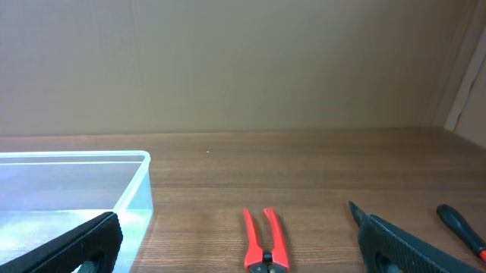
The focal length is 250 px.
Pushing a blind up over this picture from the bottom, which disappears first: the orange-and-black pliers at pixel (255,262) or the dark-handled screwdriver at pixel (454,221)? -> The orange-and-black pliers.
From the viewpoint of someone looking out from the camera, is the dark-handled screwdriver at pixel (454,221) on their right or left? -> Right.
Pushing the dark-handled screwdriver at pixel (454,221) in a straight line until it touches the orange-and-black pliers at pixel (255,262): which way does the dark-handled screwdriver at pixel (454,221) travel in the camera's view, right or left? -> Left.
